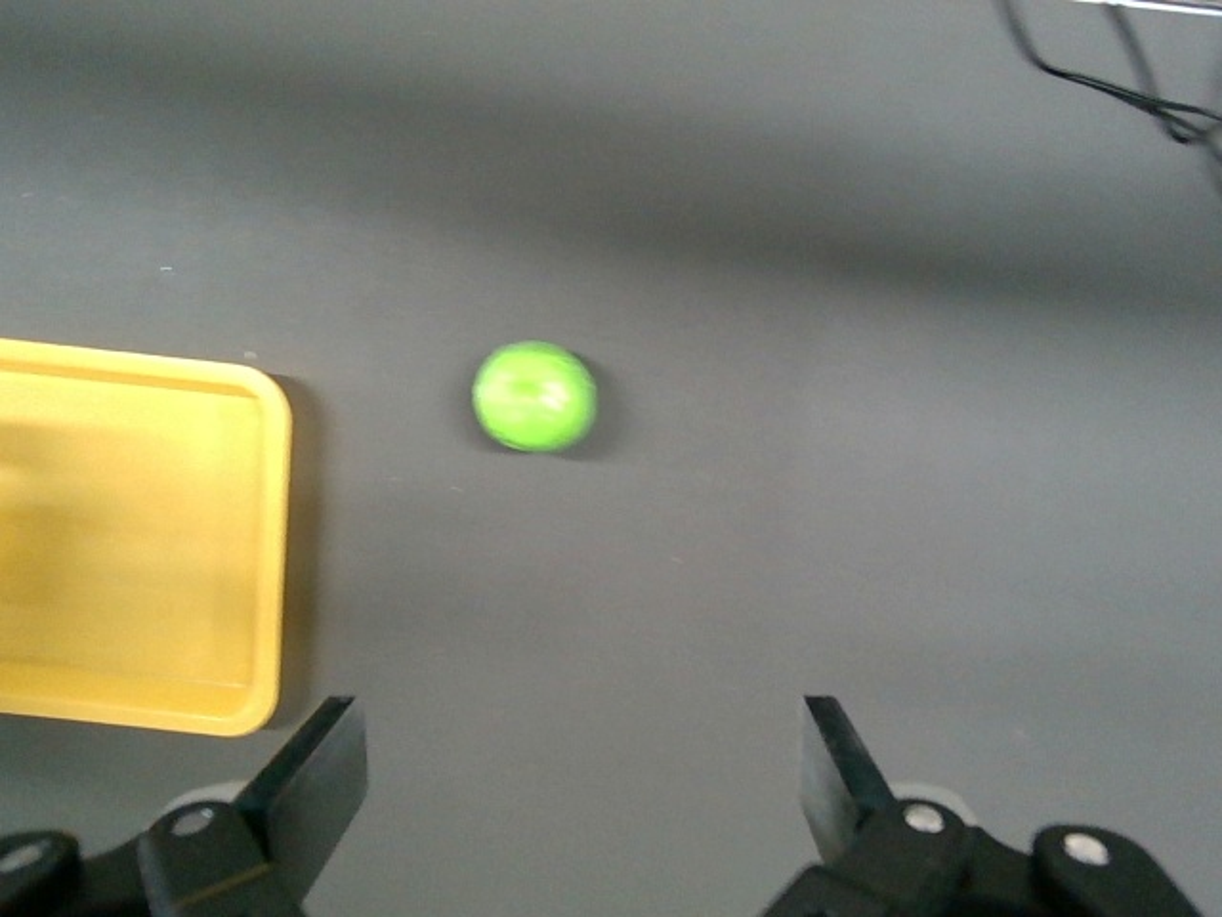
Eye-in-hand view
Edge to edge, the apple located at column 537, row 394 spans 79 mm.
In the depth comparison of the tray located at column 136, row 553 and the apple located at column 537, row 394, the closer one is the apple.
